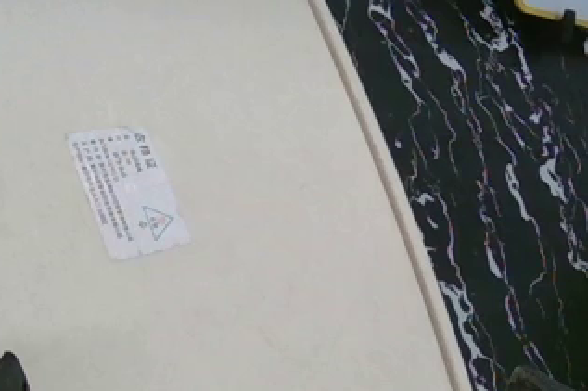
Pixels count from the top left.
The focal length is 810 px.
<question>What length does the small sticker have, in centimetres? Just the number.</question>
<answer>4.6</answer>
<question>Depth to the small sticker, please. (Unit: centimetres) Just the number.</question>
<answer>27.6</answer>
